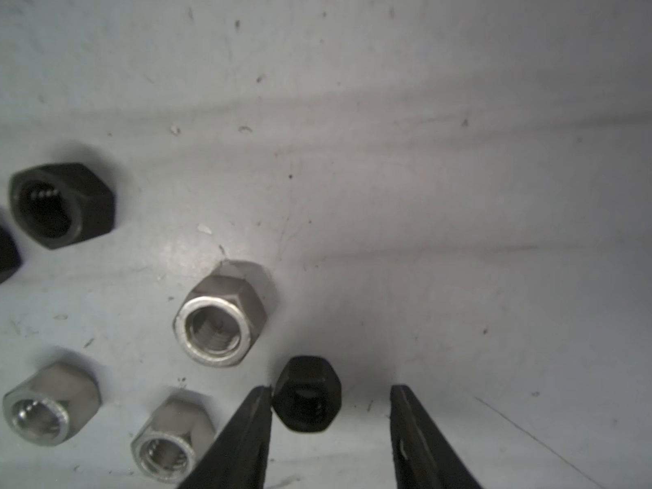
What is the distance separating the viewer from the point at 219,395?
3.97 inches

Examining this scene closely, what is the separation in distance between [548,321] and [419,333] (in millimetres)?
41

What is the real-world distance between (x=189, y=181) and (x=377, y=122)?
56mm

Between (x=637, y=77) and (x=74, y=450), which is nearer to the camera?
(x=637, y=77)

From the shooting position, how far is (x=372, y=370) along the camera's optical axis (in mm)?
94

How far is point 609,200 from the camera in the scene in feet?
0.248

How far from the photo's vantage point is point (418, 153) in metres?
0.075

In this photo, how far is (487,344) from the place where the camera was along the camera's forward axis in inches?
3.50

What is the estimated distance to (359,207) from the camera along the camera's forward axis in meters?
0.080

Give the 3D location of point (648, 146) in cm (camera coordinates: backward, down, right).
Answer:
(-7.2, -2.5, 8.6)

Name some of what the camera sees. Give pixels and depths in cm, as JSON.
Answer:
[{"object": "black nut", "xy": [307, 393], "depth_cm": 9.0}, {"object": "tabletop", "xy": [479, 170], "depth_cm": 7.6}]

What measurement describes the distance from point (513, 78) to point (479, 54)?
0.011 meters

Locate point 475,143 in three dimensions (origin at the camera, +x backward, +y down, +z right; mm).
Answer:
(-74, -26, 41)

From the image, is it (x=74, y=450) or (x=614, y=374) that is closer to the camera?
(x=614, y=374)

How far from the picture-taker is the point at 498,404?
0.310 feet

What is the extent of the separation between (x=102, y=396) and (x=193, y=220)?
3.04 inches

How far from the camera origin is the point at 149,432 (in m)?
0.096
